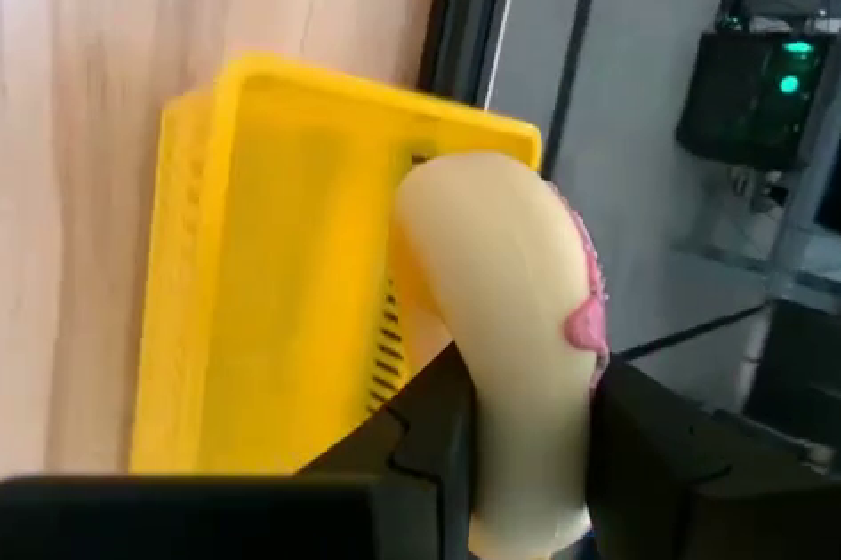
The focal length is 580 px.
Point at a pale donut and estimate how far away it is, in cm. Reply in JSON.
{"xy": [495, 244], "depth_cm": 8.8}
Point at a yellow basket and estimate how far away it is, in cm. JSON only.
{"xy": [274, 363], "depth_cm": 20.9}
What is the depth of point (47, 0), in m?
0.134
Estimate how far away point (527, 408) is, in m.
0.084
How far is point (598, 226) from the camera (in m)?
2.084
